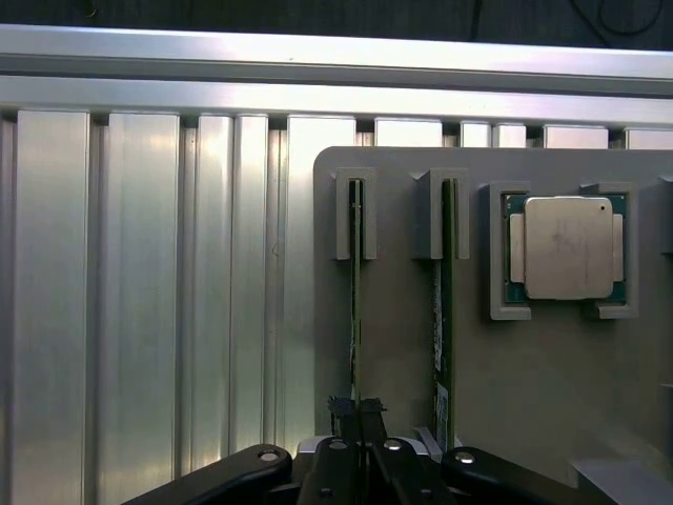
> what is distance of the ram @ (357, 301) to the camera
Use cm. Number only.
15.6
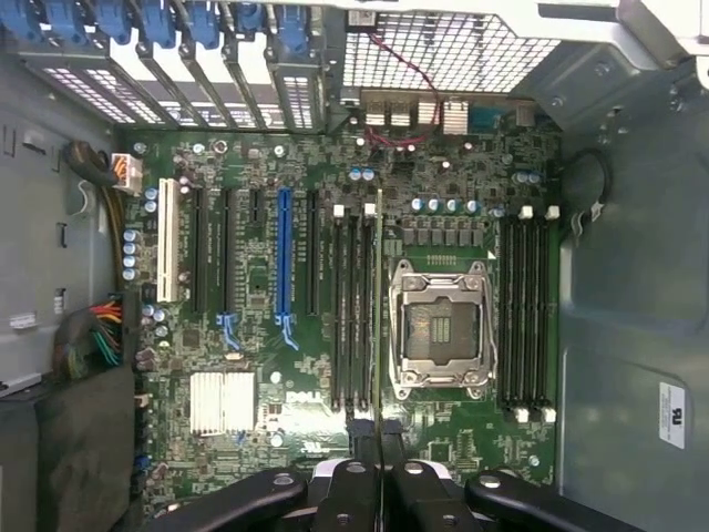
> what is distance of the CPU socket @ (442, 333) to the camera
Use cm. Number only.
32.3
